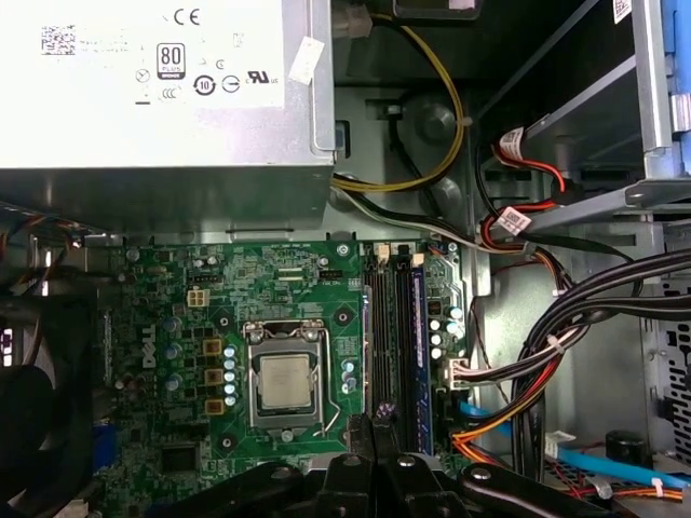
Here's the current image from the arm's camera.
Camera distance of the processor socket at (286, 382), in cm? Its depth is about 26.4 cm.
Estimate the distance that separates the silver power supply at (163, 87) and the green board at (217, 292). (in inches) About 6.2 in apart.
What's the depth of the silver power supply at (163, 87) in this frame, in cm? Approximately 13.3 cm.
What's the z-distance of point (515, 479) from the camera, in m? Point (515, 479) sits about 0.102 m away.
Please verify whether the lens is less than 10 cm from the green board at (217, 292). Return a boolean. false
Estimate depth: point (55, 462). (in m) It's roughly 0.190 m from the lens.
